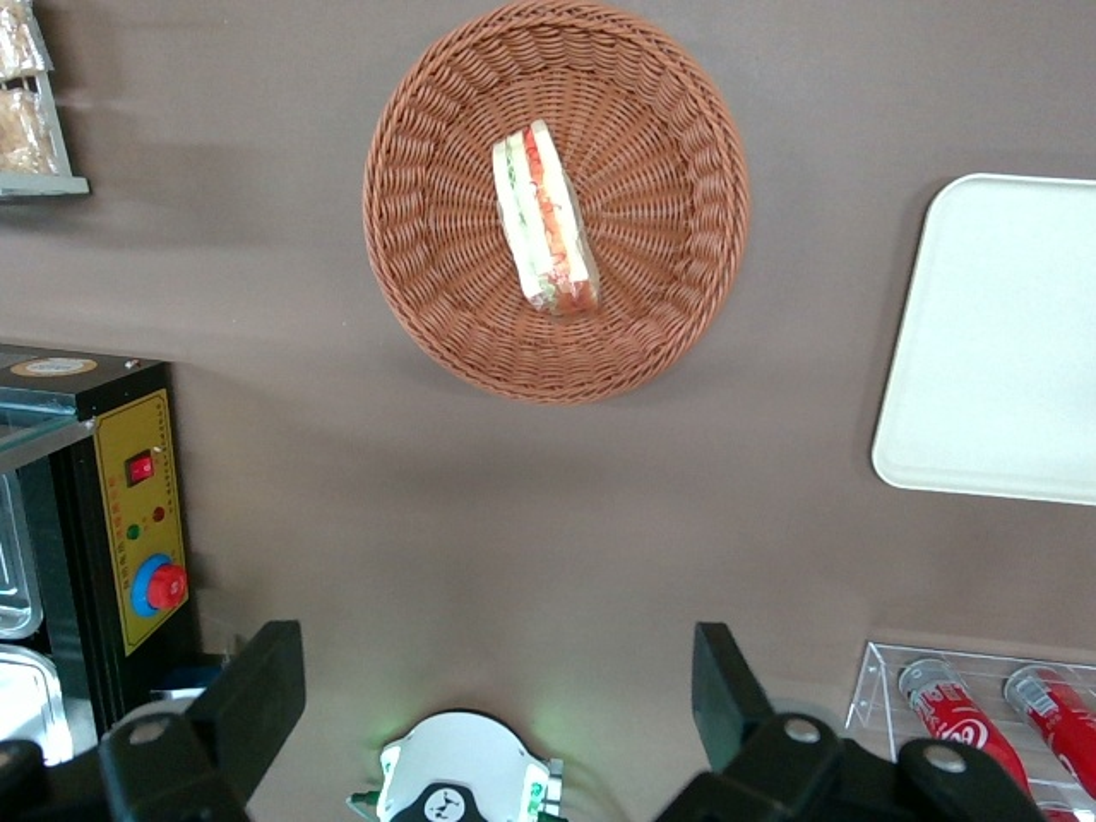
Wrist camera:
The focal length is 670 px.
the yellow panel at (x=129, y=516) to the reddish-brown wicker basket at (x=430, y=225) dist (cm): 36.7
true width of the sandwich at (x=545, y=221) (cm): 5.4
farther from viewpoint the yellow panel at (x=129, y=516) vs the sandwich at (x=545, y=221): yellow panel
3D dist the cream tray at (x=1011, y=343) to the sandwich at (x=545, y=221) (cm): 40.5
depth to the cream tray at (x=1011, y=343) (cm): 55.1
